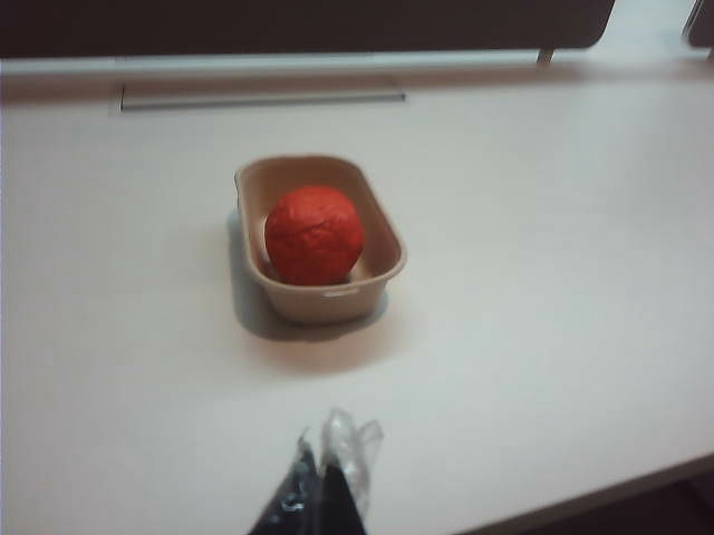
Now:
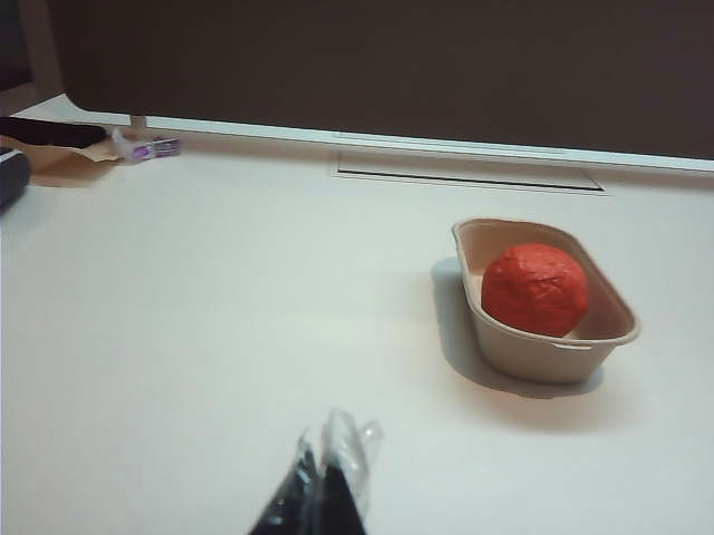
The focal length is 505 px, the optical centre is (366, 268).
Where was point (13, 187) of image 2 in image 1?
out of view
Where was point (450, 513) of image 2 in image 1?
[234, 484]
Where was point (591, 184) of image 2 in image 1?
[395, 91]
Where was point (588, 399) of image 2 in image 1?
[372, 331]
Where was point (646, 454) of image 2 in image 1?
[419, 372]
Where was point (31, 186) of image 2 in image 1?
out of view
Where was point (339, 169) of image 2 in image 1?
[123, 107]
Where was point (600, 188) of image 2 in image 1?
[403, 96]
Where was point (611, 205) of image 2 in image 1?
[411, 115]
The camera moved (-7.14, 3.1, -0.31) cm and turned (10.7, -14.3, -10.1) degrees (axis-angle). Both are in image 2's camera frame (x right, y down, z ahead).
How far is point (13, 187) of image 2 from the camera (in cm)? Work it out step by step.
Match in image 1: out of view, so can't triangulate
Estimated depth: about 52.4 cm
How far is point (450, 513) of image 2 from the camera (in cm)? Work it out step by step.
Match in image 1: (234, 484)
Lens distortion: small
Without the rotation = (234, 484) rotated by (-10.7, 14.3, 10.1) degrees = (310, 576)
Shift in x = 310 - 450 = -140 px
Pixels from centre = 310 - 366 = -56 px
Depth = (focal length * move right - pixels from centre * move ahead) / shift = (505 * (-7.14) - (-56) * (-0.31)) / (-140) = (-3605.7 - 17.36) / (-140) = -3623.06 / (-140) = 25.9 cm
